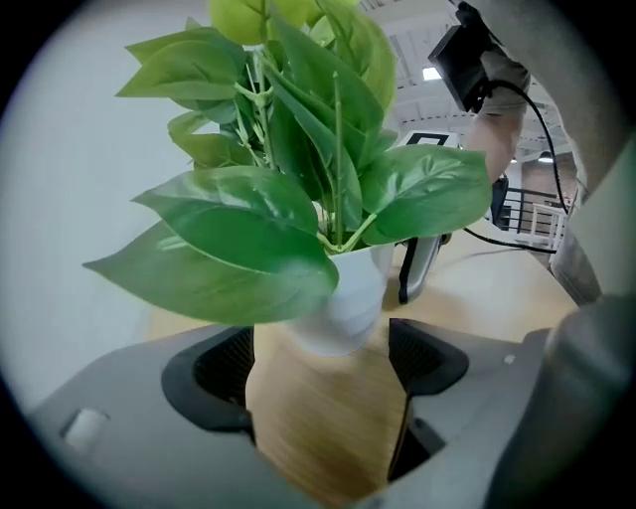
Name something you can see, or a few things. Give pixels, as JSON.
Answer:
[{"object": "white pot", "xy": [348, 302]}]

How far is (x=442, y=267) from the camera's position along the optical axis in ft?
0.668

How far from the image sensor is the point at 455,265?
7.84 inches
